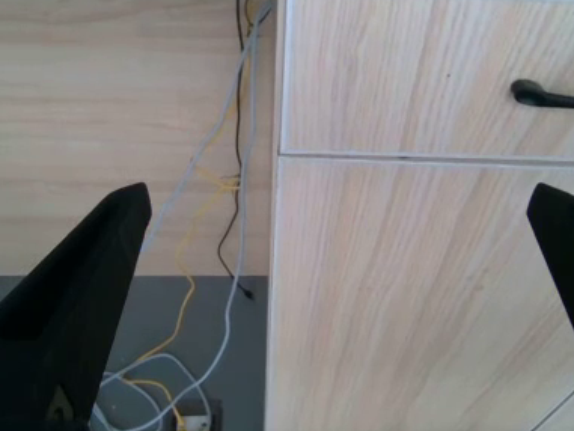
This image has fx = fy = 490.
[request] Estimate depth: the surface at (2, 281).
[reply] 124.0 cm
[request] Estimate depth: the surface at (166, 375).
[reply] 108.9 cm
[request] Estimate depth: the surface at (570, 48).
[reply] 31.2 cm
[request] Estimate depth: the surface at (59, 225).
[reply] 114.8 cm
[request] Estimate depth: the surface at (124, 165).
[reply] 100.7 cm
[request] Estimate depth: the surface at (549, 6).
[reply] 29.6 cm
